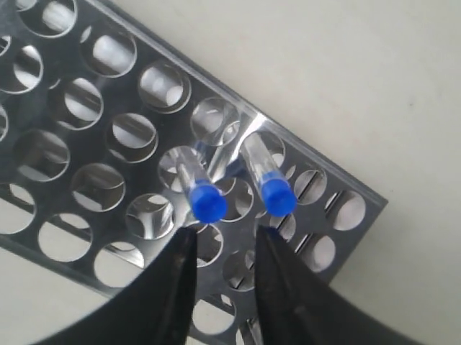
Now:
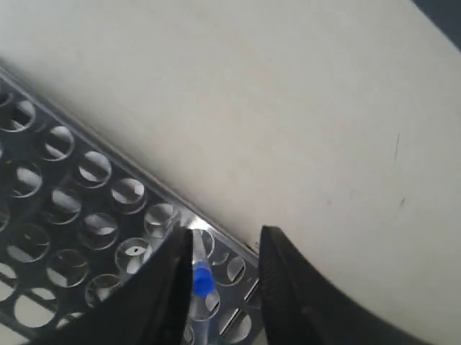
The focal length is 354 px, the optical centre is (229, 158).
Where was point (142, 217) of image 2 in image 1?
[187, 117]
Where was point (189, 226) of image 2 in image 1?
[249, 128]
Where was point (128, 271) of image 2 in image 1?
[174, 190]
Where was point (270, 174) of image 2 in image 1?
[338, 69]
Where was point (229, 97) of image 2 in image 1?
out of view
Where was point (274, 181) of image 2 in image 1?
[343, 78]
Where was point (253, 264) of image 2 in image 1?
[338, 177]
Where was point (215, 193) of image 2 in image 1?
[269, 98]
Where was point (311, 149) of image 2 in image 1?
[391, 32]
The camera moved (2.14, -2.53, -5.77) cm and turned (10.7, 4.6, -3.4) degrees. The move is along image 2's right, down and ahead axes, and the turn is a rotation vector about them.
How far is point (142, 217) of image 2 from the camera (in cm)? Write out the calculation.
In image 1: (187, 117)
Lens distortion: small
Corrected for the turn = (187, 117) rotated by (-10.7, -4.6, 3.4) degrees = (159, 180)
Parallax in y = 180 - 217 = -37 px
Pixels from centre = 180 - 158 = 22 px
Depth = (focal length * move down - pixels from centre * move ahead) / parallax = (354 * (-2.53) - 22 * (-5.77)) / (-37) = (-895.62 - (-126.94)) / (-37) = -768.68 / (-37) = 20.8 cm
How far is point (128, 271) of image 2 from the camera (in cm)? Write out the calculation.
In image 1: (174, 190)
Lens distortion: small
Corrected for the turn = (174, 190) rotated by (-10.7, -4.6, 3.4) degrees = (138, 255)
Parallax in y = 255 - 271 = -16 px
Pixels from centre = 255 - 158 = 97 px
Depth = (focal length * move down - pixels from centre * move ahead) / parallax = (354 * (-2.53) - 97 * (-5.77)) / (-16) = (-895.62 - (-559.69)) / (-16) = -335.93 / (-16) = 21.0 cm
